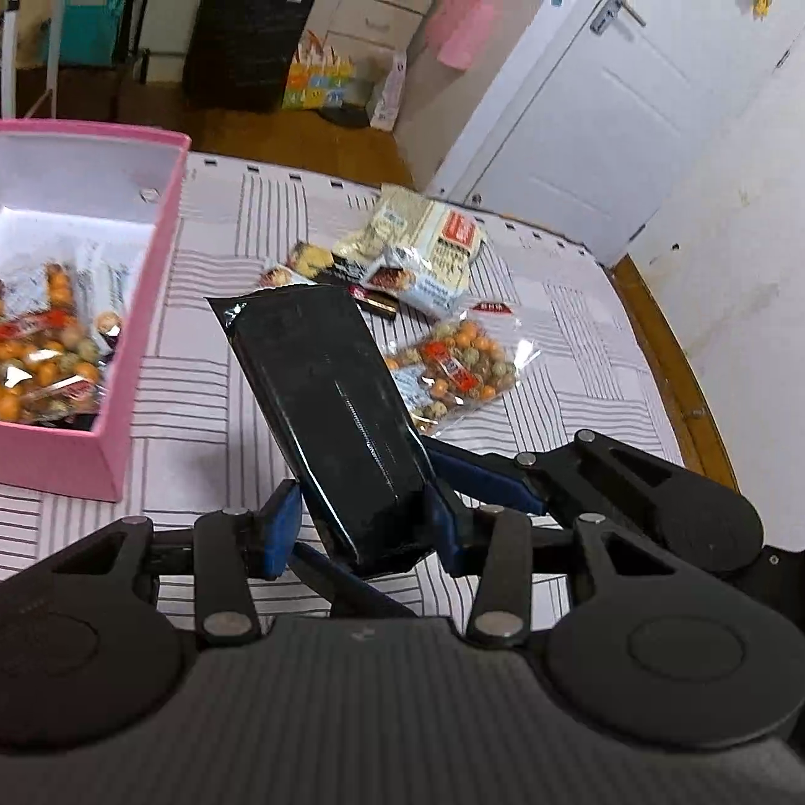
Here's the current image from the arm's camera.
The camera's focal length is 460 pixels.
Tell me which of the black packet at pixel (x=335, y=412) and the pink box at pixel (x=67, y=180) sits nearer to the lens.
the black packet
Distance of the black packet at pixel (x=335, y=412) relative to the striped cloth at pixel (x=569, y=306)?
544 mm
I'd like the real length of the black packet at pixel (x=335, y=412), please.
111 mm
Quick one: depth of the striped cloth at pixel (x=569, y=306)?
597 mm
